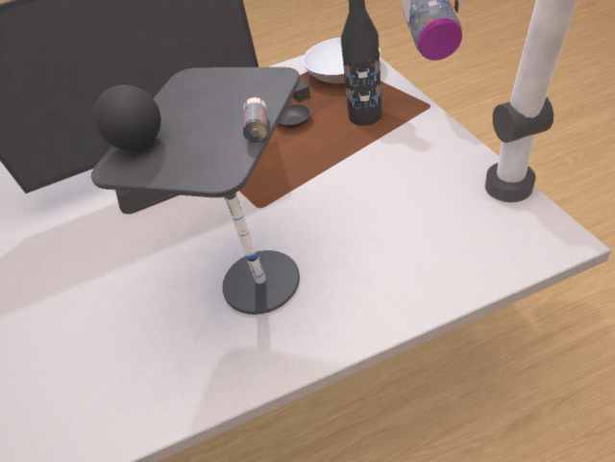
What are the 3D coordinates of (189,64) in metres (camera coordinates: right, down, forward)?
(-0.225, -0.316, 0.914)

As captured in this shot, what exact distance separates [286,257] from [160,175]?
35.0 centimetres

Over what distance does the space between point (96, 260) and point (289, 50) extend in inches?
86.29

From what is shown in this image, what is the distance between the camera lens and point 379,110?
105.1 centimetres

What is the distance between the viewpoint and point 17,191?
1096 millimetres

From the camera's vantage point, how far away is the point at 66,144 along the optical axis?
91.3cm

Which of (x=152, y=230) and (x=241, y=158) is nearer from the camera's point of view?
(x=241, y=158)

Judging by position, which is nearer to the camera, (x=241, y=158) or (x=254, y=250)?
(x=241, y=158)

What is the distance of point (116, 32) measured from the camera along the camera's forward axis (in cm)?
82.7

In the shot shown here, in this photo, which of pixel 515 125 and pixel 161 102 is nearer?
pixel 161 102

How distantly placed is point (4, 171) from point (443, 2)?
1067 mm

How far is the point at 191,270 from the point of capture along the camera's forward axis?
2.765 ft

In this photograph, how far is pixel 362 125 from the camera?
106.4 centimetres

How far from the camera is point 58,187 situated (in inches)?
42.58

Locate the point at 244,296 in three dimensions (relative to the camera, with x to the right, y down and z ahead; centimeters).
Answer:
(-10.2, 10.7, 77.5)

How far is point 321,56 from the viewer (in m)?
1.264

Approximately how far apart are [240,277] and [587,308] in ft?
3.543
